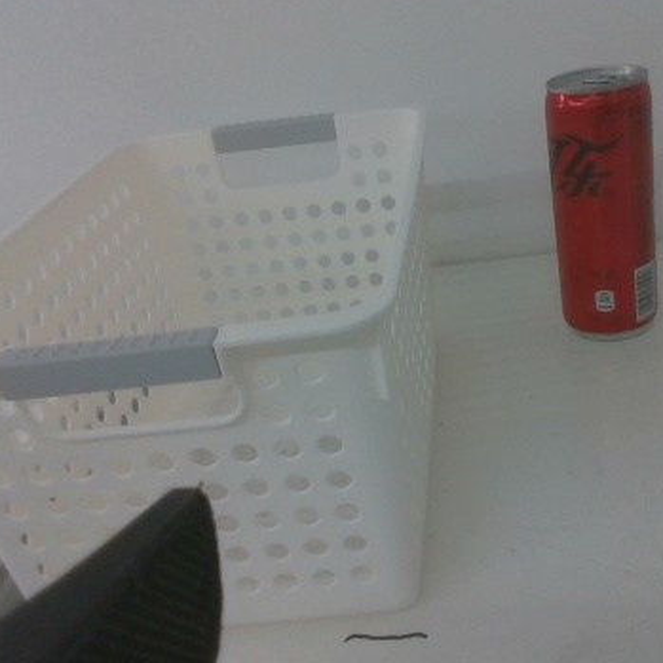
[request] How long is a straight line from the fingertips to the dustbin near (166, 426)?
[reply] 17.6cm
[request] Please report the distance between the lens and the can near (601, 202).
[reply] 45.4cm
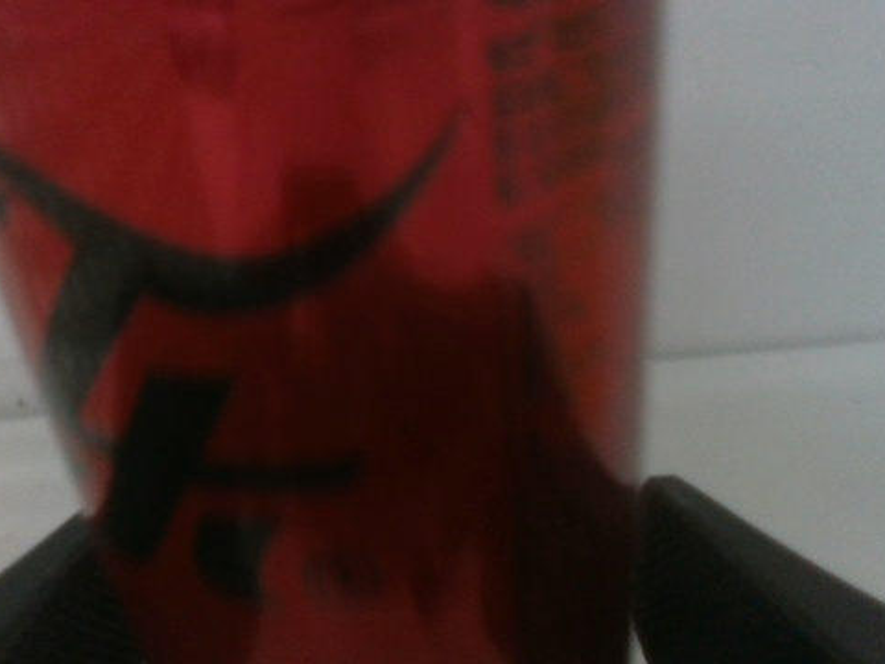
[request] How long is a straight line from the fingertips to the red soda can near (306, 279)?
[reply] 6.7cm
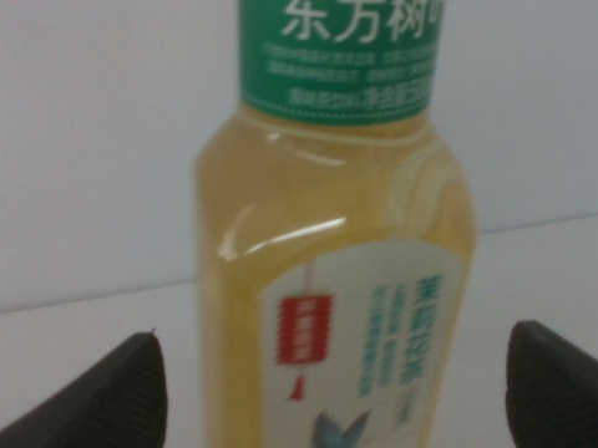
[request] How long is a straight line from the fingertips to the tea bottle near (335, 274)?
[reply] 2.4cm
